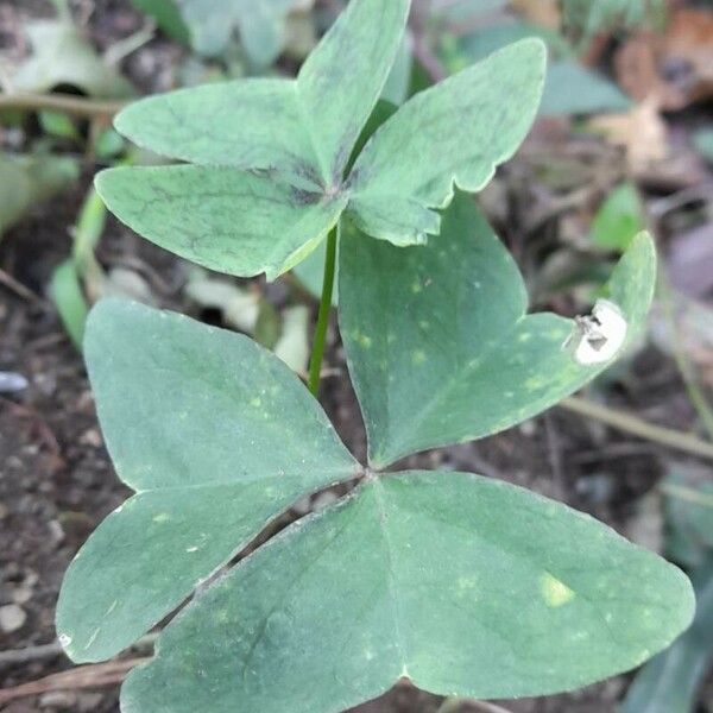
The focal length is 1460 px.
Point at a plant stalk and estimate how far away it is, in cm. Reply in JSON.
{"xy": [323, 314], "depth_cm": 13.9}
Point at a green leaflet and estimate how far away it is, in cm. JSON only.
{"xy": [416, 605], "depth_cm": 12.3}
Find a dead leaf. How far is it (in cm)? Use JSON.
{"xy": [637, 133], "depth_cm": 25.0}
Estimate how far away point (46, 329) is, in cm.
16.8
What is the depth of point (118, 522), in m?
0.126
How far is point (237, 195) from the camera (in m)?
0.131
